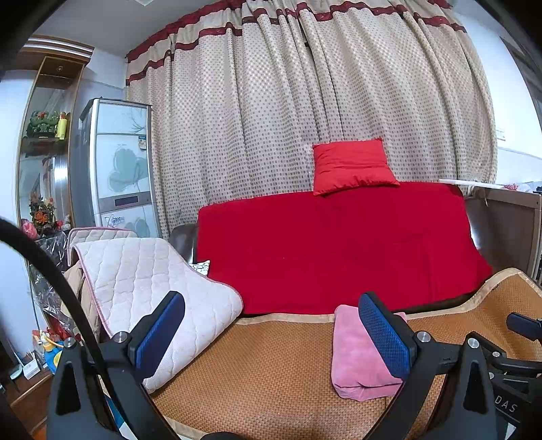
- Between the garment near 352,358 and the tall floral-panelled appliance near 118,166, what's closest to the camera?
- the garment
